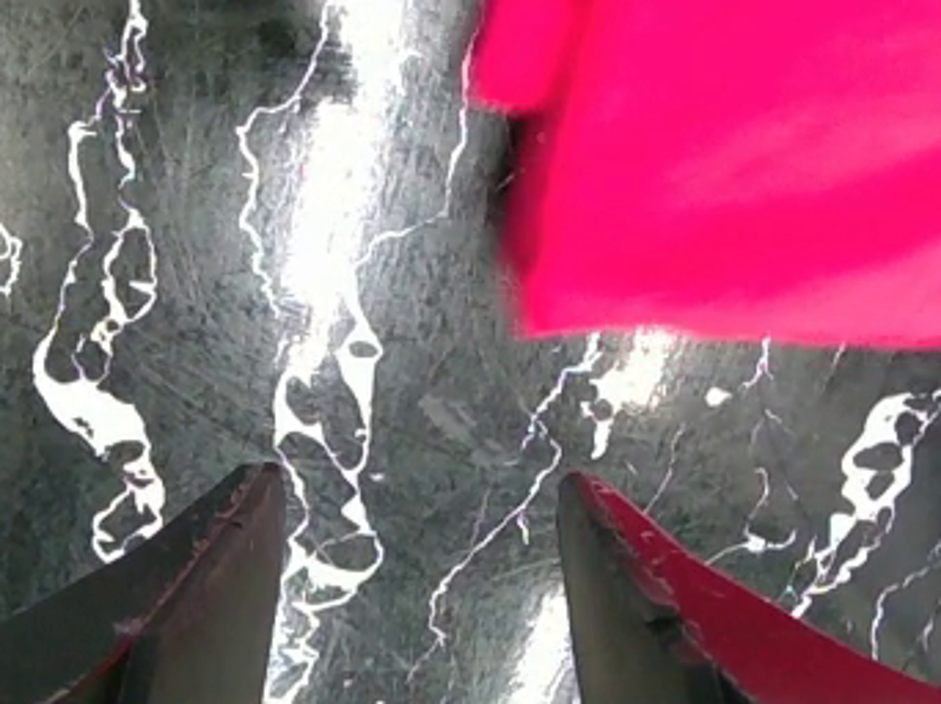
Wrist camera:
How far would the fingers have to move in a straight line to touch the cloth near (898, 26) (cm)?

Measured at the fingertips, my distance to the cloth is 15.1 centimetres.

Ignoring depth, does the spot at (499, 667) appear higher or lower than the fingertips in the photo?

The spot at (499, 667) is lower in the photo.

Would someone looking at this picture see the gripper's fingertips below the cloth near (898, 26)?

Yes.

